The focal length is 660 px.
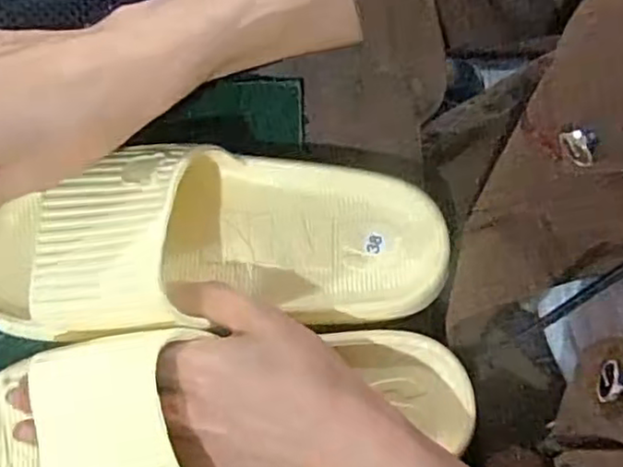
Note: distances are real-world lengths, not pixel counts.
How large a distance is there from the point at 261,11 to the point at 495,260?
0.16 metres

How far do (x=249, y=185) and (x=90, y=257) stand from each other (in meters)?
0.09

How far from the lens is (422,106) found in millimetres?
376

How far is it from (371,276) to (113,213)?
13.3 centimetres

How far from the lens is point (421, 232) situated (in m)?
0.34

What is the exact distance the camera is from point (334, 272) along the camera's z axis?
34.7cm

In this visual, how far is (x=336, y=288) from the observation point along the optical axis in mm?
342

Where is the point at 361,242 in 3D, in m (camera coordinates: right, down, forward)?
(0.026, 0.005, 0.352)

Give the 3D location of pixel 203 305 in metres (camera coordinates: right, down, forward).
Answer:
(-0.053, 0.036, 0.322)

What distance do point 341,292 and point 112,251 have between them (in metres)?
0.12

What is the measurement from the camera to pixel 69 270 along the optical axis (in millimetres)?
313

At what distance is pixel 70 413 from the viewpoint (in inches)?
12.07

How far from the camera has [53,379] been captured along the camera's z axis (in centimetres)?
31.1

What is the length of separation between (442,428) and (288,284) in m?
0.11

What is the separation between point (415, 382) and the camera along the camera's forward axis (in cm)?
32.9

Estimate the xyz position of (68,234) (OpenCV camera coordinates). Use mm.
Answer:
(-118, 1, 319)

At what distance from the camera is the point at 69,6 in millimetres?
442

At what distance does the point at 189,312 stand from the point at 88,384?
5.7 centimetres
